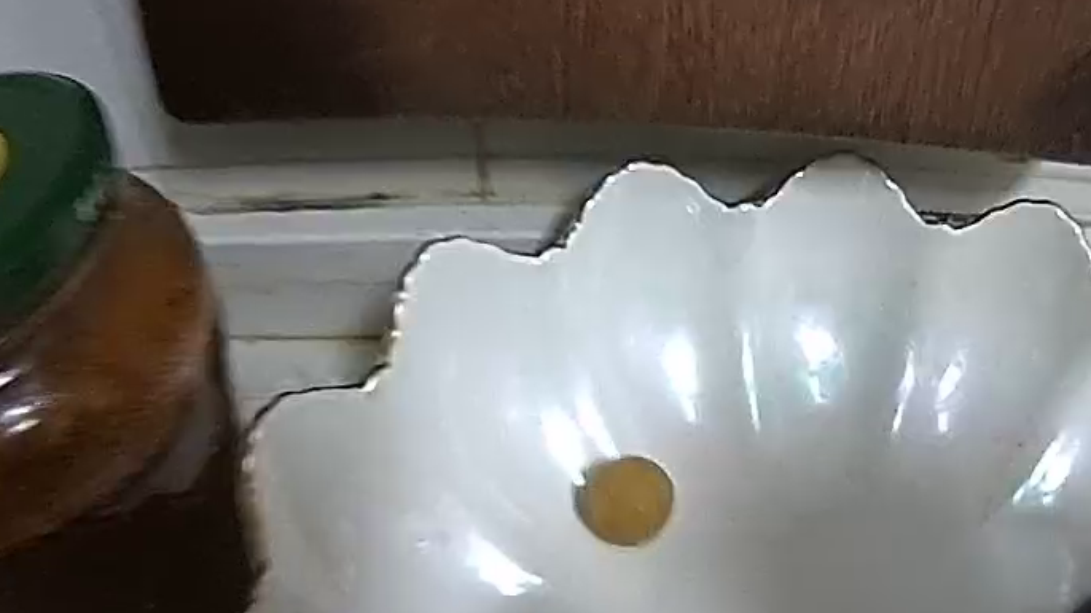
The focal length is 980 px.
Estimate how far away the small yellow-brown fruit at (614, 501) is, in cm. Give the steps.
Physical span ≈ 2.6 cm
Endpoints: (575, 501), (674, 501)
Span in pixels = 674 - 575 = 99 px
Distance = focal length × physical span / span in pixels = 980 × 2.6 / 99 = 25.7 cm
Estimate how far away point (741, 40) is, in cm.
22.3
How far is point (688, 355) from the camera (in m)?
0.277
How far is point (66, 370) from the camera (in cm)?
15.7
